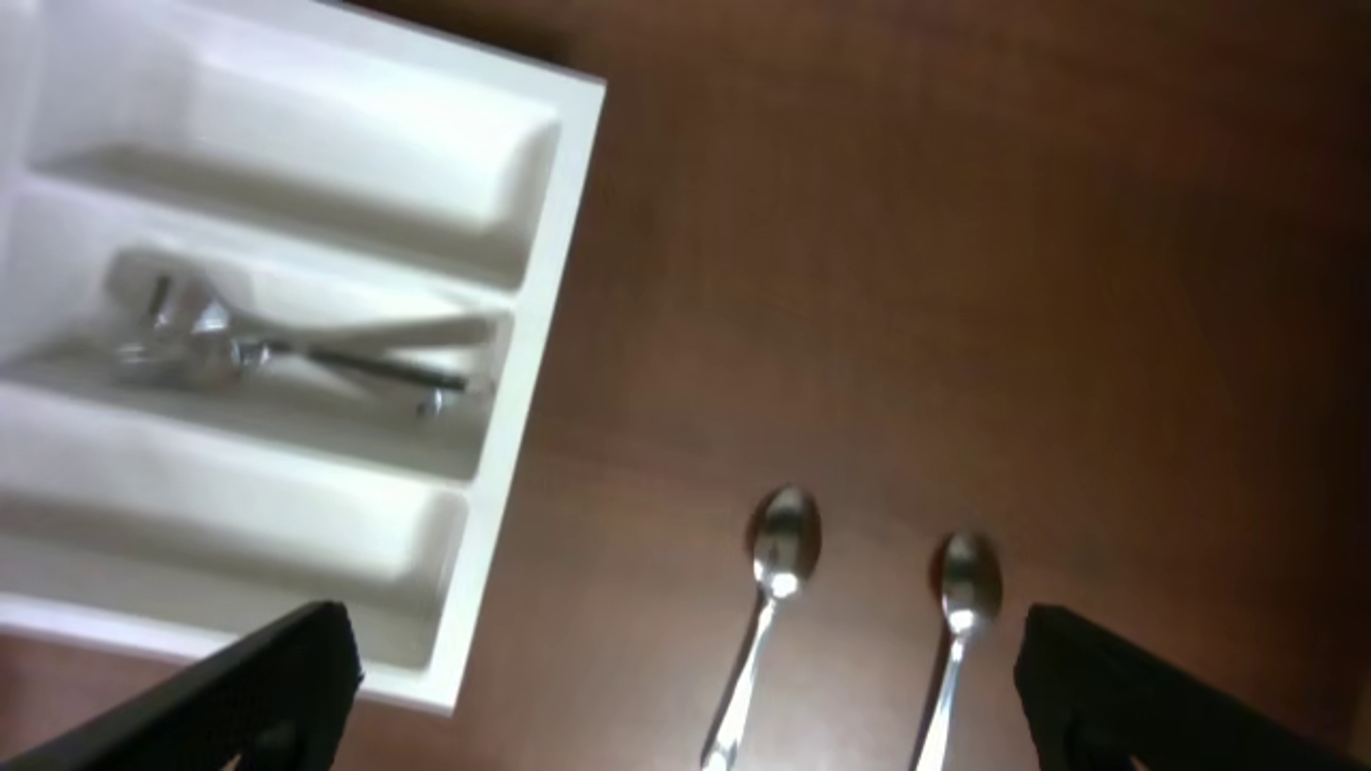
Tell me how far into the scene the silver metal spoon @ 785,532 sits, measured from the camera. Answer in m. ~0.425 m
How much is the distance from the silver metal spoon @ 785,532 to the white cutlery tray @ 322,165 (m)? ~0.342 m
